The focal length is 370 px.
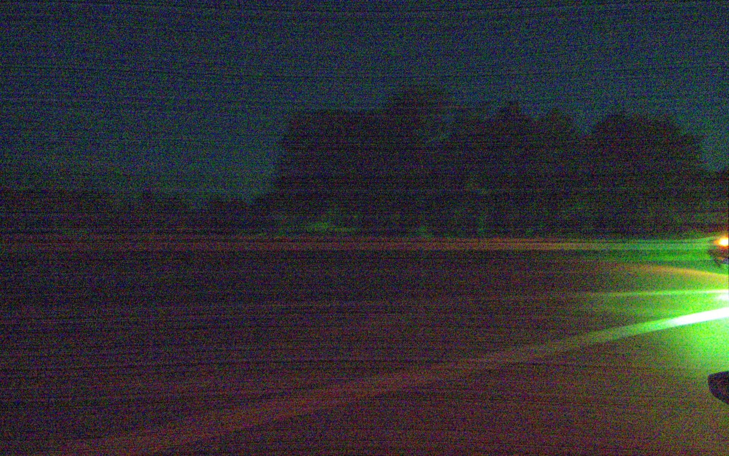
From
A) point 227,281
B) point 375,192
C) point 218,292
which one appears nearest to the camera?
point 218,292

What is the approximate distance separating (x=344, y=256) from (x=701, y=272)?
13.0 m

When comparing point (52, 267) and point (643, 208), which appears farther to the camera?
point (643, 208)

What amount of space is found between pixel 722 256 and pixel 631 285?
16.7ft

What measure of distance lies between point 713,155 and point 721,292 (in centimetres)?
5715

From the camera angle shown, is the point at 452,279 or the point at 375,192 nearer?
the point at 452,279

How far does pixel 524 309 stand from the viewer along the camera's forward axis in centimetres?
665

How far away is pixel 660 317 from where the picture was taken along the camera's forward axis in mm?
6458

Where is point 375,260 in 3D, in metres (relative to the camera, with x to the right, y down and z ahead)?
(0.34, 1.14, 15.00)

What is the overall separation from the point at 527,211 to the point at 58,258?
39.1 metres

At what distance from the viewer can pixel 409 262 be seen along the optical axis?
14.9 m

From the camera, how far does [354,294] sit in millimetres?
7677

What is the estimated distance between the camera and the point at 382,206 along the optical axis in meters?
38.5

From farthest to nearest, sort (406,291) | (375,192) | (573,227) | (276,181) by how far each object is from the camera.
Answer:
(573,227)
(276,181)
(375,192)
(406,291)

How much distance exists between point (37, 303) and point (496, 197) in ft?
119

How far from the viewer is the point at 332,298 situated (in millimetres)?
7235

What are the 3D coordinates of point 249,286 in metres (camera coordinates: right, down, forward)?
(-2.60, 1.18, 8.25)

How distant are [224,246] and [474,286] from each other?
30.5ft

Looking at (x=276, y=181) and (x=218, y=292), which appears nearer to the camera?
(x=218, y=292)

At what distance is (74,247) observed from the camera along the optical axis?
1256 cm

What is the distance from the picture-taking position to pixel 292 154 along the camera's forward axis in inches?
1538

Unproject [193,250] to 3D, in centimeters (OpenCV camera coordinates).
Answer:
(-621, 70, 1335)

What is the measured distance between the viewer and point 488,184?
3730 centimetres
